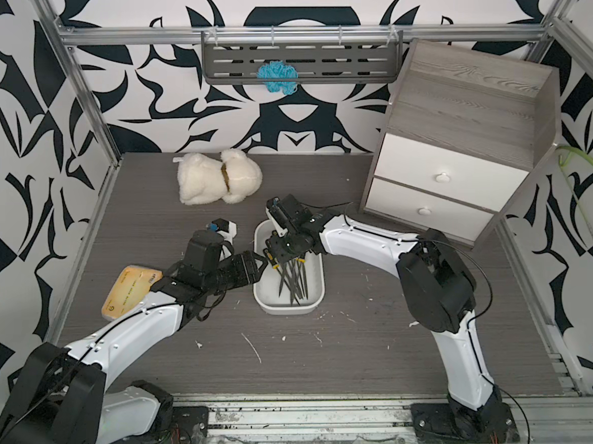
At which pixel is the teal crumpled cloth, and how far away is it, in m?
(273, 69), 0.923 m
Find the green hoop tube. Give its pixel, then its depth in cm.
(565, 148), 87.3 cm
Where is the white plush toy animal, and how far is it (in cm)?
(202, 179), 101.0 cm
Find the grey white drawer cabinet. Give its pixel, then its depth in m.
(462, 134), 0.832 m
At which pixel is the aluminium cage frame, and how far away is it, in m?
(66, 35), 0.926 m
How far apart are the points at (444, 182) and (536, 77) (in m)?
0.33
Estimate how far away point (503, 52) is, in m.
1.00
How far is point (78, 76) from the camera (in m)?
1.01
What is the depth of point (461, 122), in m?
0.86
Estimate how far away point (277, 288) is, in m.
0.93
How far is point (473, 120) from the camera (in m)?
0.86
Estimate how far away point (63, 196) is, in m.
0.99
